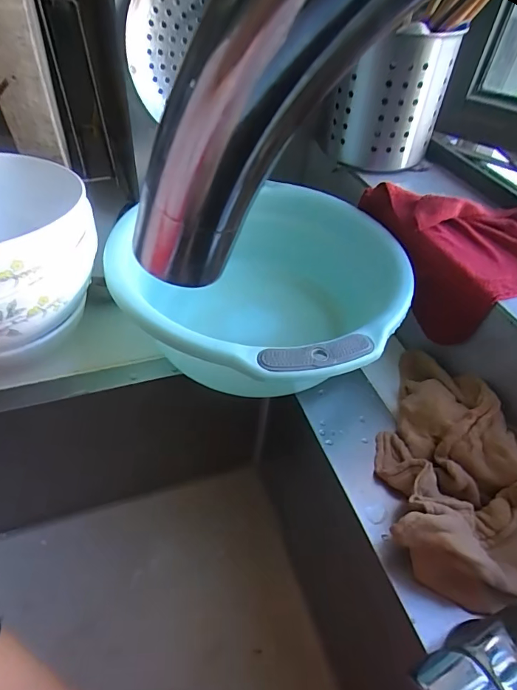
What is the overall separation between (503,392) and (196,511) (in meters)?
0.36

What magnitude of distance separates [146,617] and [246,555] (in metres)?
0.12

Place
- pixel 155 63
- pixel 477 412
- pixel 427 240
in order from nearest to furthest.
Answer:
pixel 477 412, pixel 427 240, pixel 155 63

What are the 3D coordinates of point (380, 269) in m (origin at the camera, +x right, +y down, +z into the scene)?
(0.115, -0.071, 0.409)

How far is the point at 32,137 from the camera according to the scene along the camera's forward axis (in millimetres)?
412

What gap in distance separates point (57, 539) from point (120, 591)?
0.302 ft

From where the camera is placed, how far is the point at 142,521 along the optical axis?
50.8 cm

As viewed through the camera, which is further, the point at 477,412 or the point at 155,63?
the point at 155,63

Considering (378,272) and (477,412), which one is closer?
(477,412)

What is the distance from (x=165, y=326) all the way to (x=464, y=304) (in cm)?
24.5

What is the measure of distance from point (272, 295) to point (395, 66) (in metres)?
0.25

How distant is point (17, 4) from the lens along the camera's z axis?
1.067 feet

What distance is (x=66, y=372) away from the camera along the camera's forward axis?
38.8 centimetres

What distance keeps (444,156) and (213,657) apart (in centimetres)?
58.1

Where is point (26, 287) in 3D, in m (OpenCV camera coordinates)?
(-0.153, -0.038, 0.286)

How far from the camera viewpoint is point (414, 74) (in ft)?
1.32

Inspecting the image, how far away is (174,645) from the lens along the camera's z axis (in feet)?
1.42

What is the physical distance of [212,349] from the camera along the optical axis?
0.964 ft

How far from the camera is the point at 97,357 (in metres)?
0.40

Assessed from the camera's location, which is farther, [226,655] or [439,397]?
[226,655]

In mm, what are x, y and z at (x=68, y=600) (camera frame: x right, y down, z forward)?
(-197, 265, 449)

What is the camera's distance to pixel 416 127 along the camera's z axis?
446 millimetres

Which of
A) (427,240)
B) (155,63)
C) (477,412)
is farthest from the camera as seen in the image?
(155,63)
